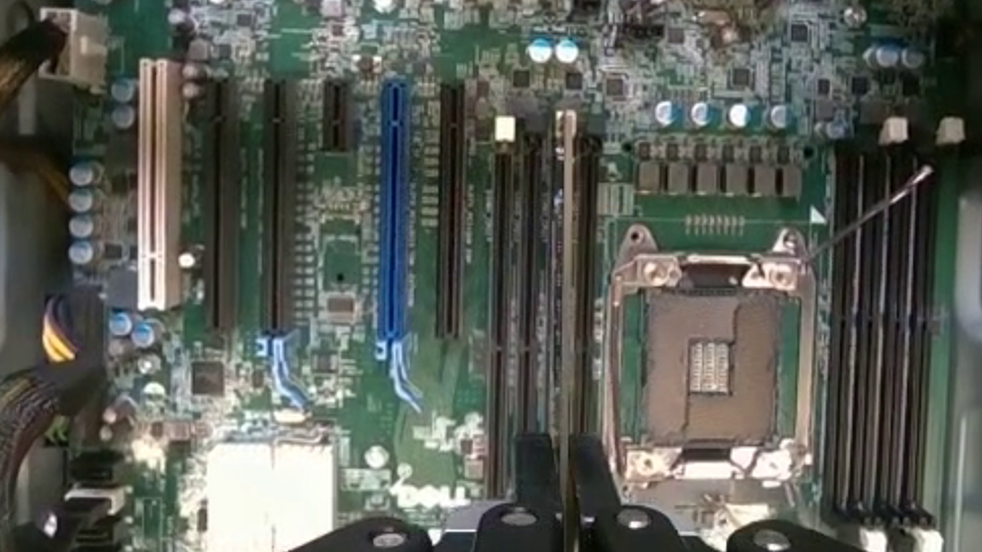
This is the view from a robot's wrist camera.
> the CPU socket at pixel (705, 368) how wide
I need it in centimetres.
7.8 cm
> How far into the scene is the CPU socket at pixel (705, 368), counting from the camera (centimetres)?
29.2 cm
